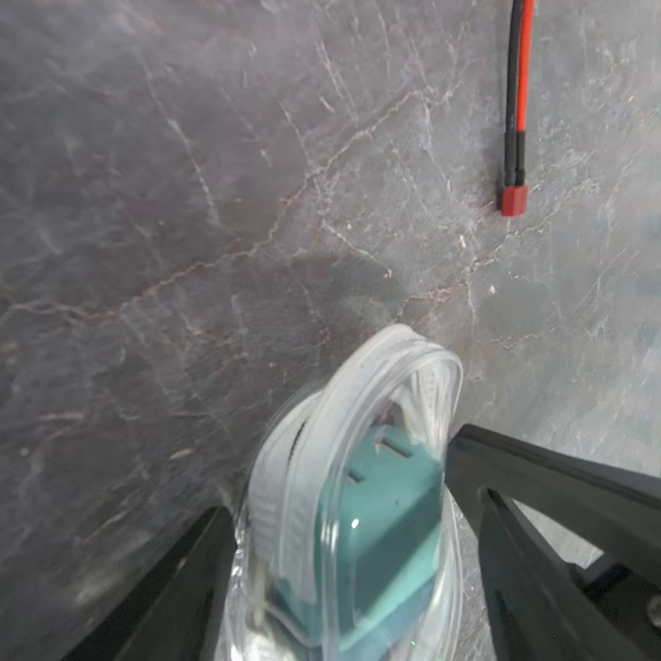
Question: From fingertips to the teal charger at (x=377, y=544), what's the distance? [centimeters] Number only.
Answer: 0.8

